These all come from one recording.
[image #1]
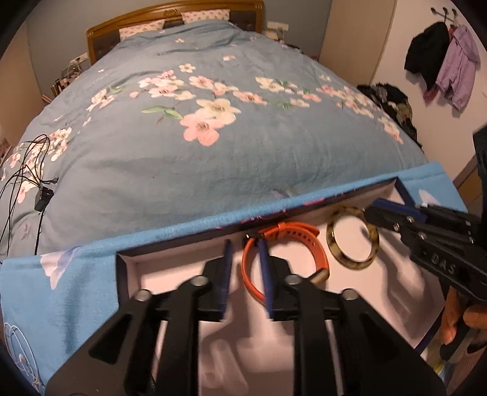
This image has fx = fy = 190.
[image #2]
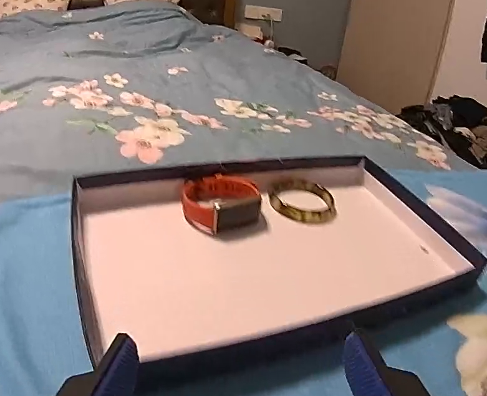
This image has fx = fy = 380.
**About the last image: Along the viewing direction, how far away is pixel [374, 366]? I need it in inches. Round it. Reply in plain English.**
I'd estimate 3 inches.

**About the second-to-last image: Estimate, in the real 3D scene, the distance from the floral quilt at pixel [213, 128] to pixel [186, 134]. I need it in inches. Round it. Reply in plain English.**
Estimated: 2 inches.

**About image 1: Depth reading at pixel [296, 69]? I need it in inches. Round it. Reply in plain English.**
The camera is 27 inches from pixel [296, 69].

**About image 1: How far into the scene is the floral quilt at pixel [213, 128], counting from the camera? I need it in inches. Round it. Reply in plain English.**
It's about 12 inches away.

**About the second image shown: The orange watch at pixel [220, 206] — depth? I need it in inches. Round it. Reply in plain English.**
The camera is 11 inches from the orange watch at pixel [220, 206].

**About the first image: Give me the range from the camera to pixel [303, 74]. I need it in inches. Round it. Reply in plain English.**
Looks like 26 inches.

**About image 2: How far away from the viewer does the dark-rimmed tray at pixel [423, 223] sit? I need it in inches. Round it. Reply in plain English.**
Depth: 13 inches.

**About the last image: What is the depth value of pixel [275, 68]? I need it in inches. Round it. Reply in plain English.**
It's roughly 50 inches from the lens.

